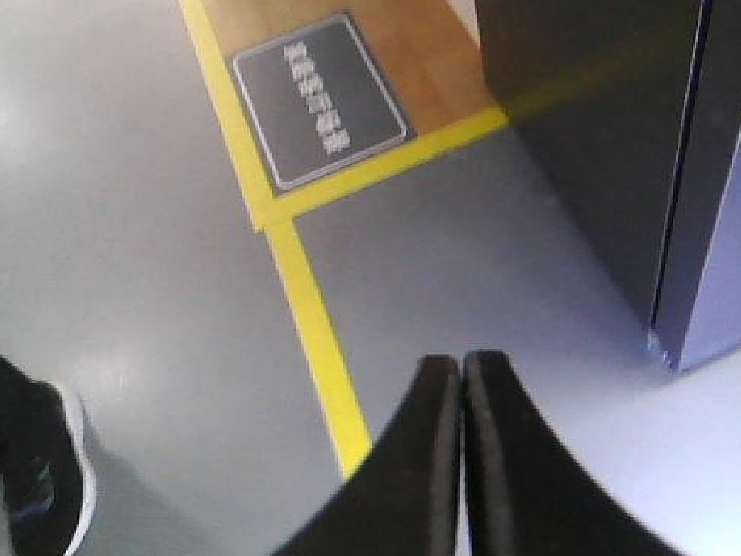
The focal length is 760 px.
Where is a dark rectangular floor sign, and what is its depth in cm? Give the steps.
Position in the image: (324, 108)
Edges: (254, 125), (381, 72)
Span in pixels = √((381 - 254)² + (125 - 72)²) = 138 px
Physical span ≈ 27.9 cm
Depth = focal length · physical span / span in pixels = 760 · 27.9 / 138 = 153.7 cm
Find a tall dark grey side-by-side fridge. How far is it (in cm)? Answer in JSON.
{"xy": [726, 50], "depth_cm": 63.6}
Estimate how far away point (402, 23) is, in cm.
162.5
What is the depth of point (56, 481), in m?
1.15
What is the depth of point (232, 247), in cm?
138.2
